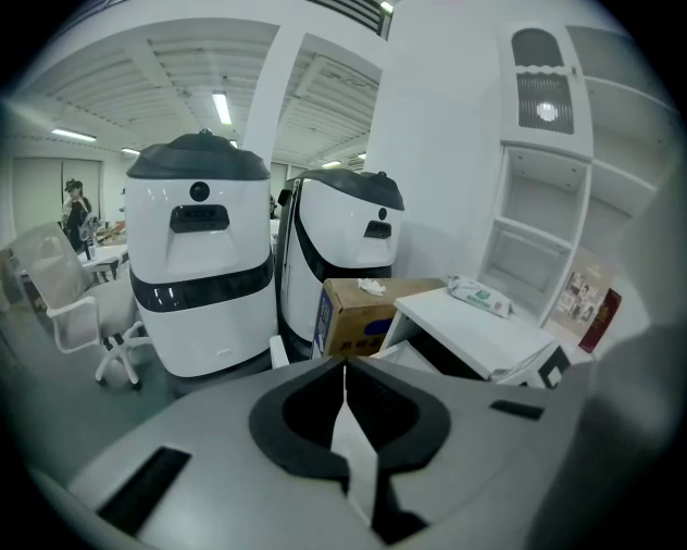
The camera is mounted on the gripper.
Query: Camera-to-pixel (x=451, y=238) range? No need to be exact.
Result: 0.77 m
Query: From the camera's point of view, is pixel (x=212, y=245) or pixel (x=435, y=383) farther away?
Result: pixel (x=212, y=245)
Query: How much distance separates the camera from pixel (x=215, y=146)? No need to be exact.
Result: 0.33 m
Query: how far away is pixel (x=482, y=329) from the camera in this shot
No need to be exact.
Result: 0.27 m
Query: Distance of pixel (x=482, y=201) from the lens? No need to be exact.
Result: 0.61 m
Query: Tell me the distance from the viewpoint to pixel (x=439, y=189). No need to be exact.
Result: 0.80 m
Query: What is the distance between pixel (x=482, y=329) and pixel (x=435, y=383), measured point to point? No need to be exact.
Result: 0.32 m
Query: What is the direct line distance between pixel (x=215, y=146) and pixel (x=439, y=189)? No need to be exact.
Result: 1.04 m
